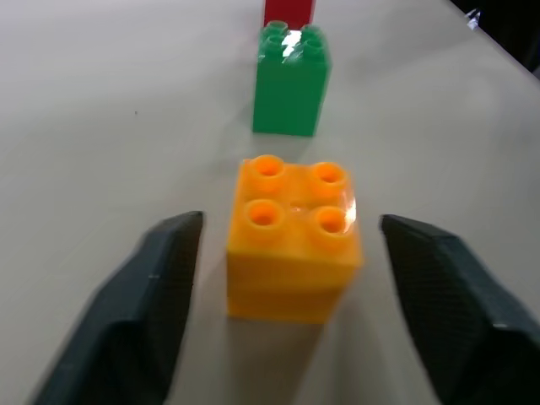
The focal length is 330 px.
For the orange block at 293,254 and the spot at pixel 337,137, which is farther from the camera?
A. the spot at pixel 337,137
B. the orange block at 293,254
A
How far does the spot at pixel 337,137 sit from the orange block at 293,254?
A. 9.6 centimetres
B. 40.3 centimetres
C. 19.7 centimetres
A
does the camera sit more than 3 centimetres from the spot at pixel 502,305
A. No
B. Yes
B
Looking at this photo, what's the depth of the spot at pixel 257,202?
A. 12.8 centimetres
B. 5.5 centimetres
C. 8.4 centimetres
C
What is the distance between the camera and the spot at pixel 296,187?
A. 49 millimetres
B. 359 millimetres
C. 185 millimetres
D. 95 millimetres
D
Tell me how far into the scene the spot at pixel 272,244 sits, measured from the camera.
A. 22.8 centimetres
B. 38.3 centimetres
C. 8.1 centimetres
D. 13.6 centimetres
C
